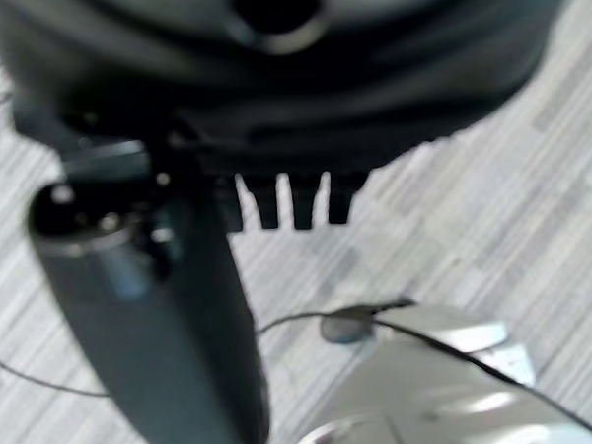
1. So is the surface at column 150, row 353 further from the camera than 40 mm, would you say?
yes
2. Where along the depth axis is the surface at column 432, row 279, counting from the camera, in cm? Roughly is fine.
61 cm.
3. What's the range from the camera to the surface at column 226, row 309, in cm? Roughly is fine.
8 cm from the camera.
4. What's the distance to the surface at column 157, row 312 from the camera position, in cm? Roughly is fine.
I'd estimate 7 cm.
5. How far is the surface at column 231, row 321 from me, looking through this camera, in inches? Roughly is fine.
Estimated at 3 in.
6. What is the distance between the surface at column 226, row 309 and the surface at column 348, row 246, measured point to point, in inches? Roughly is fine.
My estimate is 22 in.
